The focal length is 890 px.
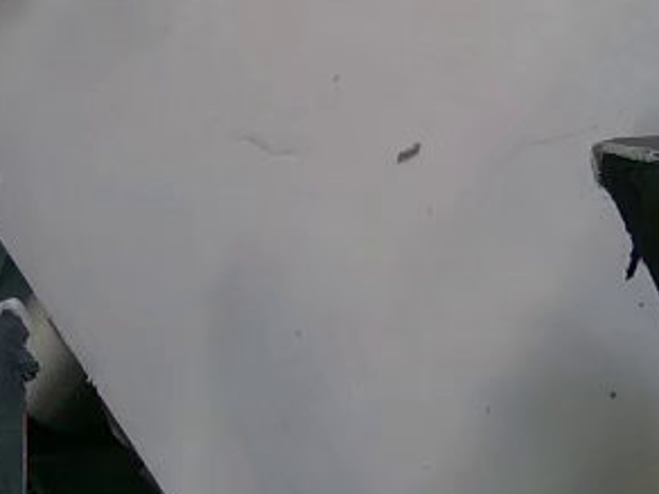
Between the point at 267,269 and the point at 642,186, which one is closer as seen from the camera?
the point at 642,186

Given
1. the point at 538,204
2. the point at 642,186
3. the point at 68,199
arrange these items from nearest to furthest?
the point at 642,186 < the point at 538,204 < the point at 68,199

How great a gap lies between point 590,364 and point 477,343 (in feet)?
0.051

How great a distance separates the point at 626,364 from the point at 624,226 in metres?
0.019

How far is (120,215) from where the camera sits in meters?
0.172

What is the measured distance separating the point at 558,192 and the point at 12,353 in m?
0.077

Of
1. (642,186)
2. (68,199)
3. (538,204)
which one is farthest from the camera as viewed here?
(68,199)

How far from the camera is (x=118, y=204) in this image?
17.3 centimetres

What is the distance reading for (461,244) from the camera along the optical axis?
5.24 inches

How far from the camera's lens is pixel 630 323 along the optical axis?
0.117 meters

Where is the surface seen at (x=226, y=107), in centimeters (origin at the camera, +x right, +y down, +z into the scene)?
(-2.0, -2.7, 16.8)

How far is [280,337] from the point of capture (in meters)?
0.143

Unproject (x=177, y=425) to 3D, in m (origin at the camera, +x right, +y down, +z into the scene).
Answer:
(-0.026, 0.030, 0.146)

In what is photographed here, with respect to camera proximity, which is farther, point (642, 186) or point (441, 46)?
point (441, 46)

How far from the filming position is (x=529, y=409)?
0.119 meters

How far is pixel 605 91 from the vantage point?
131 millimetres

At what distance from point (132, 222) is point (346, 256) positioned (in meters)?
0.050

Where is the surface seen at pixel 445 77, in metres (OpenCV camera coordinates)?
(0.019, -0.028, 0.146)

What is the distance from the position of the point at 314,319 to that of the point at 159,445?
0.113 feet

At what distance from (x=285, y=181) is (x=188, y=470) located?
0.051 m

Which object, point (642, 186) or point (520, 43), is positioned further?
point (520, 43)

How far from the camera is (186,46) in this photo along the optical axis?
0.594 feet

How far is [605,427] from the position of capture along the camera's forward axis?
0.113m
